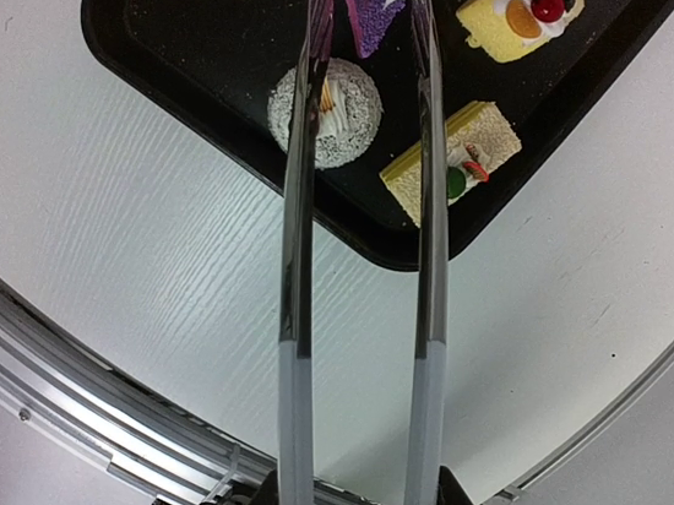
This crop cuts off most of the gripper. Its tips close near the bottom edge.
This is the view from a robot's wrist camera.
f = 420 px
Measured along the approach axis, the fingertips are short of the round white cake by 13 centimetres.
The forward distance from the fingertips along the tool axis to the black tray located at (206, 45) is 16 centimetres.
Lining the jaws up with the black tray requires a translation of 8 centimetres to the left and 11 centimetres up.
